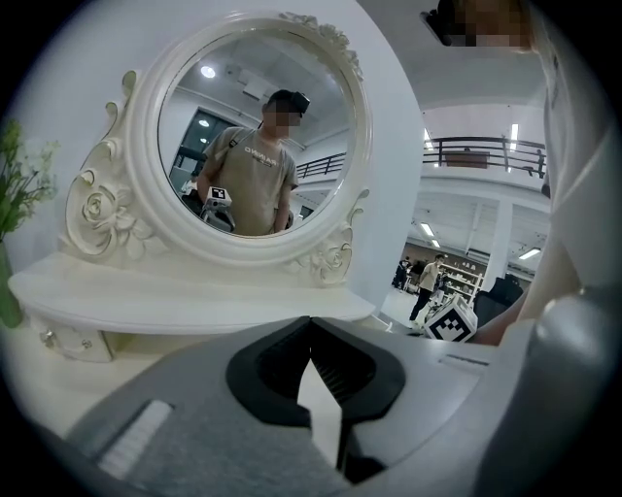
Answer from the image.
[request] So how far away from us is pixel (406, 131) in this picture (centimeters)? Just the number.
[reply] 56.1
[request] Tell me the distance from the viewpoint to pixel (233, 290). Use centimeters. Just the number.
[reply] 25.9
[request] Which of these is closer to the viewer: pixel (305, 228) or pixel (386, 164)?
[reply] pixel (305, 228)
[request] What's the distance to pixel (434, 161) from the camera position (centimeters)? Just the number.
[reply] 224.6
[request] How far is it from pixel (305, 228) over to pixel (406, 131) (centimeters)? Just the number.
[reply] 78.1
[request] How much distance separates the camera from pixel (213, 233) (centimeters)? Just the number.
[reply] 22.3
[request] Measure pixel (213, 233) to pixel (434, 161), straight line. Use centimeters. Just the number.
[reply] 381.1
